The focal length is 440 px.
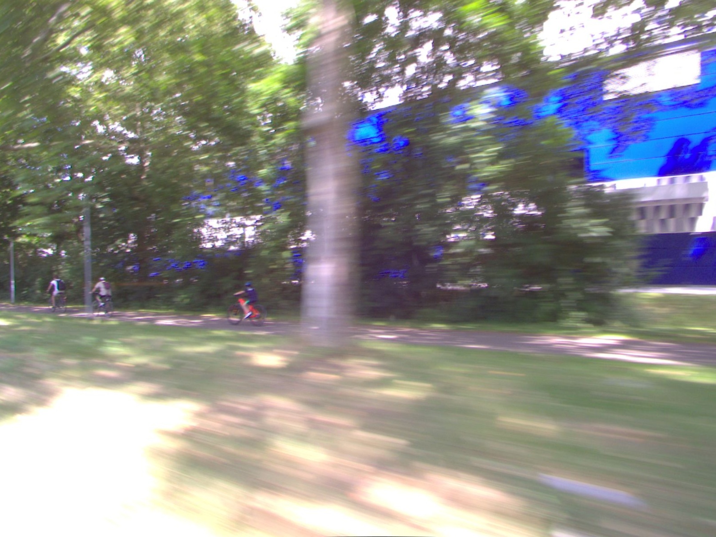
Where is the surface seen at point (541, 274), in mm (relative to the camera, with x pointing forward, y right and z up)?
(15525, 6624, -210)

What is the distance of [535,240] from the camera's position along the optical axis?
13.7 meters

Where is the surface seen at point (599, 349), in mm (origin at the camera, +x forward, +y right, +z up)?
(9454, 5343, -1730)

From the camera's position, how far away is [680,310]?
17.7 meters

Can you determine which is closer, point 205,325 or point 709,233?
point 205,325

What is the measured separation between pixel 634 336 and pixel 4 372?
13.3 m

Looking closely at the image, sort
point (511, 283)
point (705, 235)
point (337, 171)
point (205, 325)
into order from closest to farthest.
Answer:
point (337, 171) < point (511, 283) < point (205, 325) < point (705, 235)

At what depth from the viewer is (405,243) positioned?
15.6 meters

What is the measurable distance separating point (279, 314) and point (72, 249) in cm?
1486

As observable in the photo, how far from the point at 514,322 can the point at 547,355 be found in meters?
6.91

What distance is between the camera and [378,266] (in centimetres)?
1698

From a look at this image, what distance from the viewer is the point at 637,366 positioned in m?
6.70

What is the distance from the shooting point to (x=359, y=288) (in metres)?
17.2

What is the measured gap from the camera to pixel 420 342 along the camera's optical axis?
435 inches

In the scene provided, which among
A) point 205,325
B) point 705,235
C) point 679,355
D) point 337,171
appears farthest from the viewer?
point 705,235

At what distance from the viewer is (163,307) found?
2480 cm

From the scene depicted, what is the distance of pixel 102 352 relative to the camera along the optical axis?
731cm

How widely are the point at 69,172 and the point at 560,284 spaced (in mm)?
14765

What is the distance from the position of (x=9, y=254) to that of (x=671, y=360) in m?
47.9

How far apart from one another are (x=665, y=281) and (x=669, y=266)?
0.88 meters

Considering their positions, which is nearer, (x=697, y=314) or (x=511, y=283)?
(x=511, y=283)

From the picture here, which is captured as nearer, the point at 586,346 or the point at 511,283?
the point at 586,346

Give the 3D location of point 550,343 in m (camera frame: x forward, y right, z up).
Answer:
(10.60, 4.76, -1.76)
